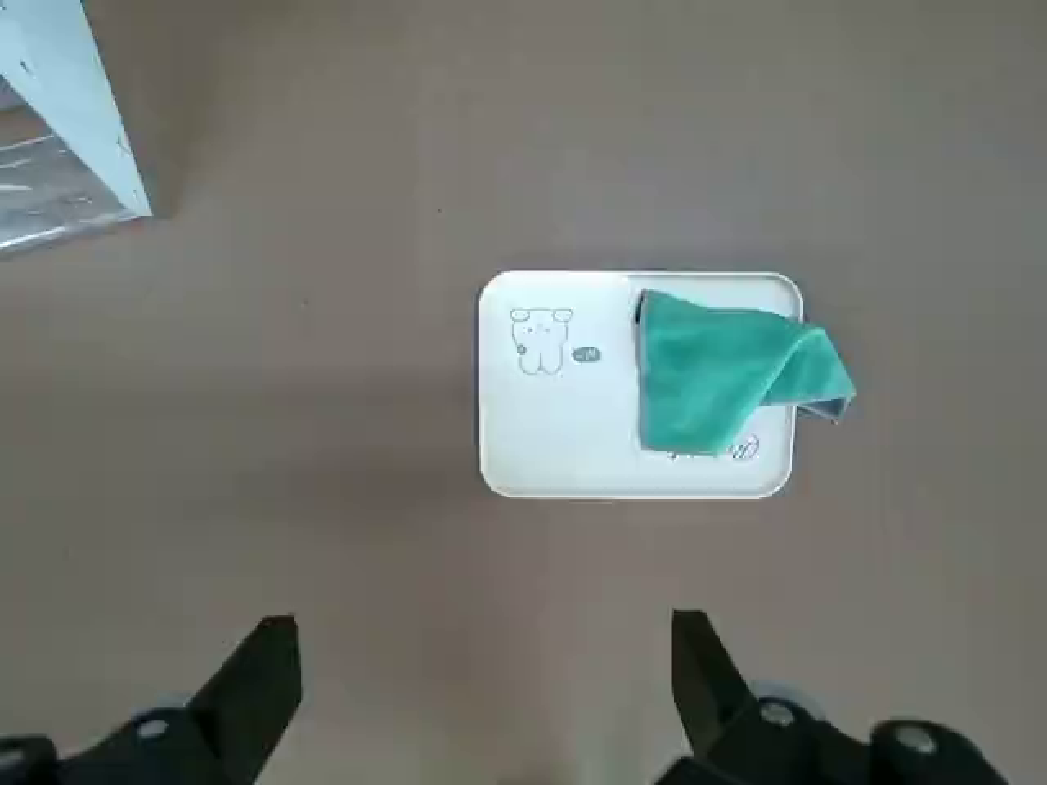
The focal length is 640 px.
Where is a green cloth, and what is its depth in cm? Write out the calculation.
Position in the image: (714, 363)
Opposite edges: (641, 370), (853, 385)
Size in the image = sqrt((853 - 641)^2 + (385 - 370)^2) = 213 px
Physical size ≈ 19.9 cm
Depth = focal length * physical size / size in the image = 640 * 19.9 / 213 = 59.8 cm
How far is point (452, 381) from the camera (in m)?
0.619
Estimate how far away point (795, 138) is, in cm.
58.2
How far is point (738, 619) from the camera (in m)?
0.656
